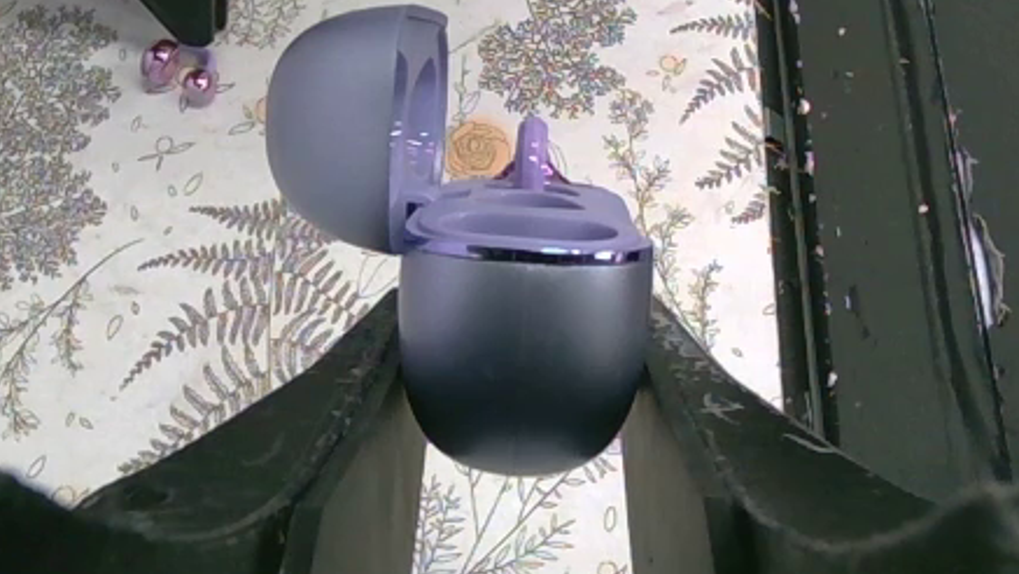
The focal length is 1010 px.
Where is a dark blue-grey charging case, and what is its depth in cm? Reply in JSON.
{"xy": [523, 248], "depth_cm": 9.7}
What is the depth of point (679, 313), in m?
0.369
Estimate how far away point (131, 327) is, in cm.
35.1
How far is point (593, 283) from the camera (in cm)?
9.9
